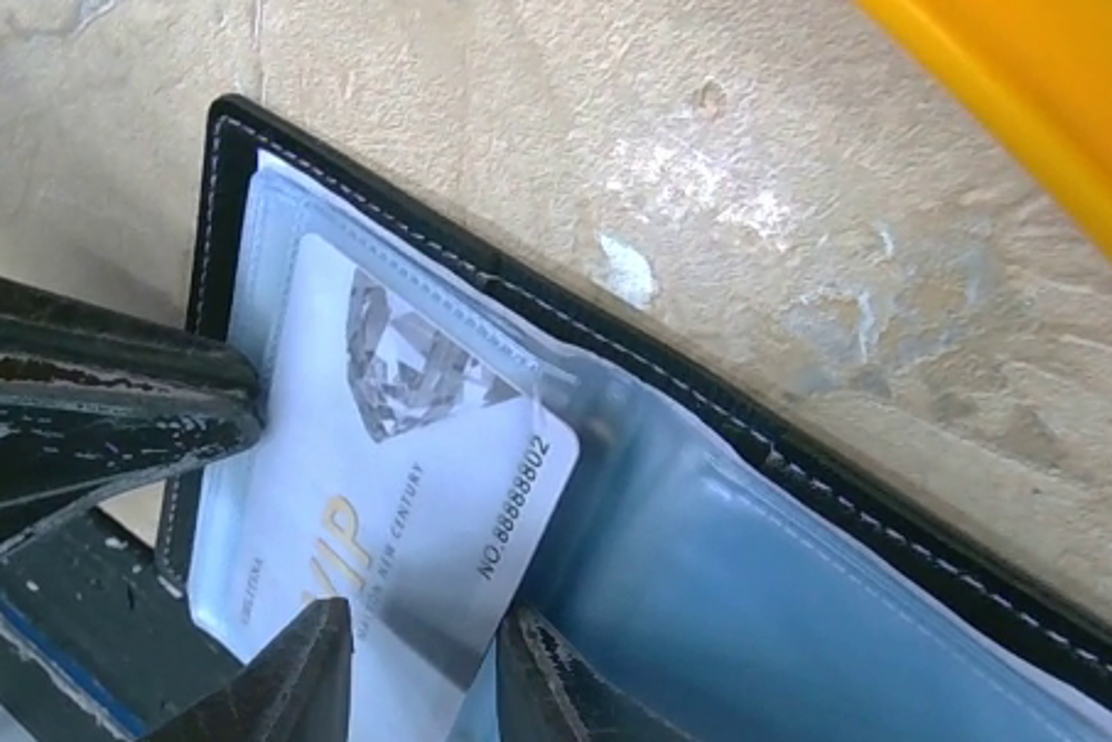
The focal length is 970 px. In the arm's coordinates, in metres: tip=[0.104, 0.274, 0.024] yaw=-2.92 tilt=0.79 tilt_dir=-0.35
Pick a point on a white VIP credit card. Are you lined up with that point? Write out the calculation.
White VIP credit card: at (411, 465)
Going straight down, the gripper lands at: (426, 617)
Offset right in the image ≈ -0.004 m
Offset up in the image ≈ 0.025 m
Image right, in the arm's axes = (cos(yaw), sin(yaw)) = (cos(-2.92), sin(-2.92)) = (-0.976, -0.220)
Image up, in the arm's axes = (-sin(yaw), cos(yaw)) = (0.220, -0.976)
Move = offset right · image right + offset up · image up = -0.004 · (-0.976, -0.220) + 0.025 · (0.220, -0.976) = (0.009, -0.024) m
Target = tip + move = (0.104, 0.274) + (0.009, -0.024) = (0.113, 0.250) m
Distance to move = √(0.009² + (-0.024)²) = 0.026 m
Lined up (within 0.02 m)? 0.026 ≥ 0.02, so no
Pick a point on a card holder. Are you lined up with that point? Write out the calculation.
Card holder: at (803, 625)
Going straight down, the gripper lands at: (426, 617)
Offset right in the image ≈ 0.054 m
Offset up in the image ≈ 0.020 m
Image right, in the arm's axes = (cos(yaw), sin(yaw)) = (cos(-2.92), sin(-2.92)) = (-0.976, -0.220)
Image up, in the arm's axes = (-sin(yaw), cos(yaw)) = (0.220, -0.976)
Move = offset right · image right + offset up · image up = 0.054 · (-0.976, -0.220) + 0.020 · (0.220, -0.976) = (-0.048, -0.031) m
Target = tip + move = (0.104, 0.274) + (-0.048, -0.031) = (0.056, 0.243) m
Distance to move = √((-0.048)² + (-0.031)²) = 0.057 m
Lined up (within 0.02 m)? 0.057 ≥ 0.02, so no
